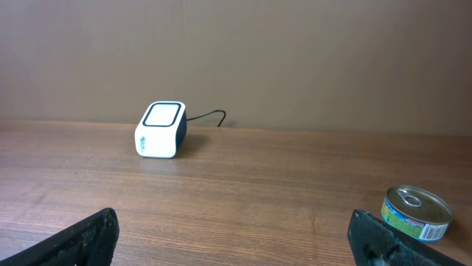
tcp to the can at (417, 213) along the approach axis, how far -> 0.162 metres
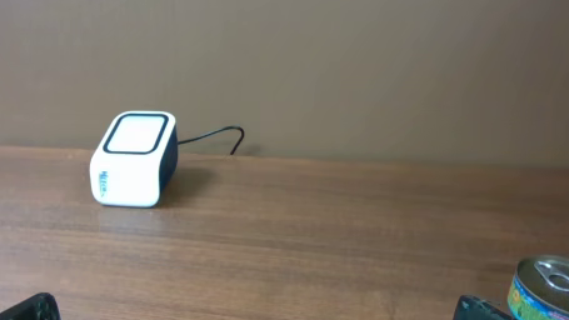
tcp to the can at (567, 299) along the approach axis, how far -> 0.165 metres
